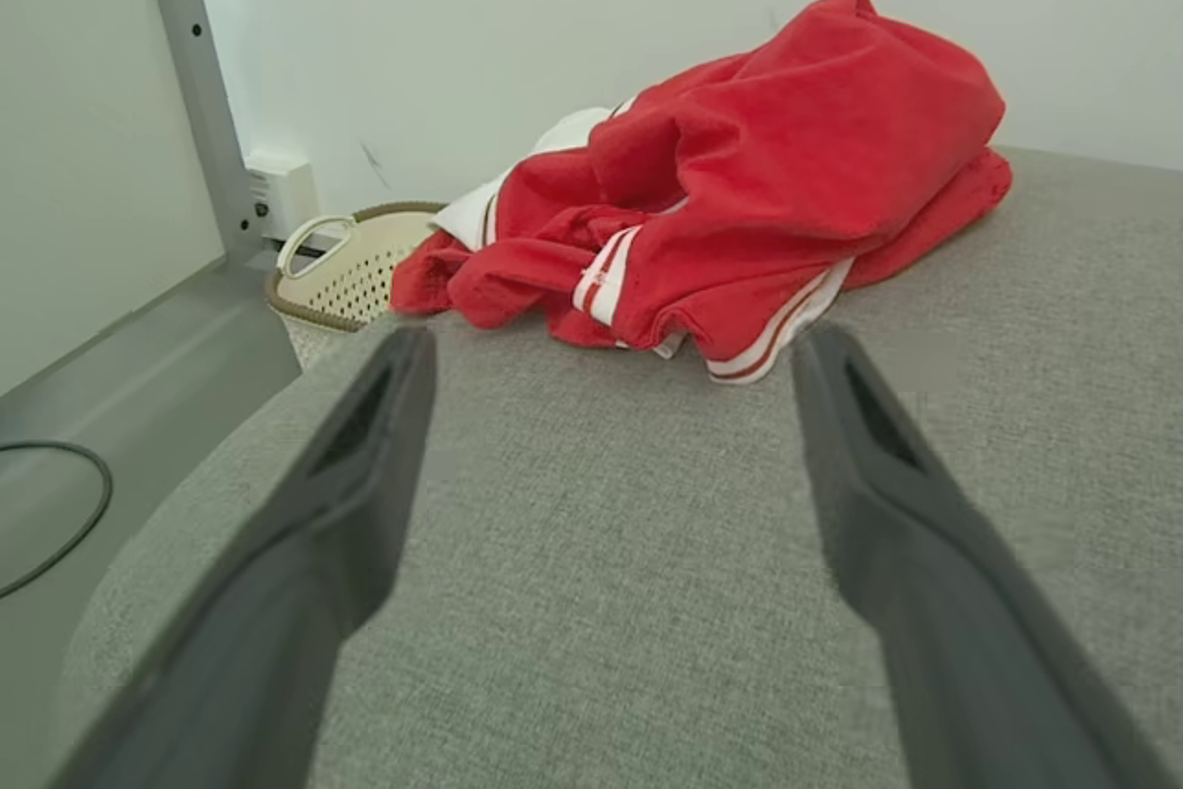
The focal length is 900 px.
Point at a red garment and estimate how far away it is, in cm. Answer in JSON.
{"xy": [795, 166], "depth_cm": 32.7}
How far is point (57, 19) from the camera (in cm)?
74.7
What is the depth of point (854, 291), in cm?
35.5
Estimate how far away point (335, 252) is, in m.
0.871
